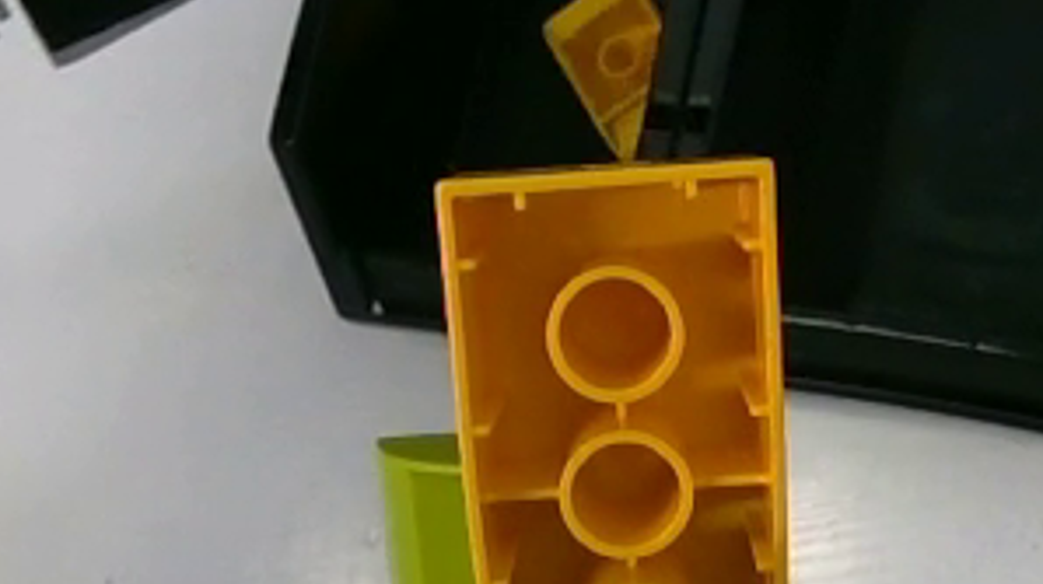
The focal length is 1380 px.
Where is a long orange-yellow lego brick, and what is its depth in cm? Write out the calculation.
Location: (607, 449)
Edges: (466, 491), (780, 465)
Size in the image = √((780 − 466)² + (491 − 465)²) = 315 px
Real size ≈ 3.2 cm
Distance = focal length × real size / size in the image = 1380 × 3.2 / 315 = 14.0 cm
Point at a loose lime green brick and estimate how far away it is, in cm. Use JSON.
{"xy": [421, 529], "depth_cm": 16.0}
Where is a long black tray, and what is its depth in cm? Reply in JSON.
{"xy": [981, 379], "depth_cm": 34.3}
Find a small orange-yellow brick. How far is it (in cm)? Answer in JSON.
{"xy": [603, 54], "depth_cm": 40.2}
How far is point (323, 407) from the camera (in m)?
0.453
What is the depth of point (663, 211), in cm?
13.6
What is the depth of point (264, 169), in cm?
47.1
